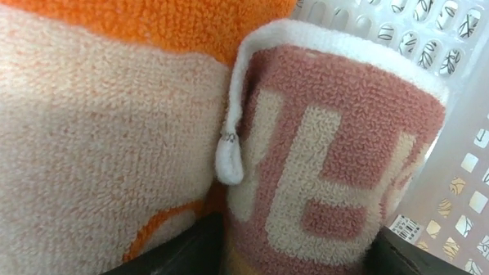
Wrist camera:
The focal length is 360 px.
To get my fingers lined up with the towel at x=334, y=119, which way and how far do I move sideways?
Right 1.2cm.
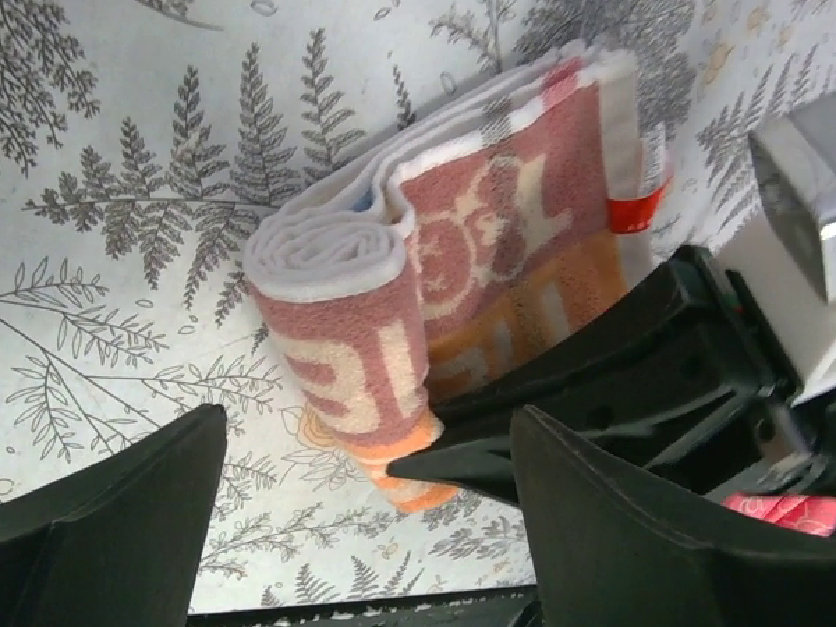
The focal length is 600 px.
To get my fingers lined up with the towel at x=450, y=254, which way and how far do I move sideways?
Right 2.8cm.
